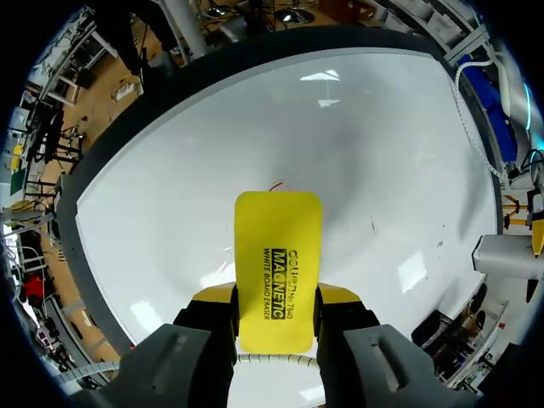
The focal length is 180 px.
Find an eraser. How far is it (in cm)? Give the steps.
Location: (279, 246)
Edge pixels: (235, 272), (319, 272)
Apparent size = 319 - 235 = 84 px
True size ~ 4.4 cm
Distance = focal length * true size / apparent size = 180 * 4.4 / 84 = 9.4 cm
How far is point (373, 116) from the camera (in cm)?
18.0
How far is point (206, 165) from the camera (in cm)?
18.0
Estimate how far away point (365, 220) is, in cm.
18.3
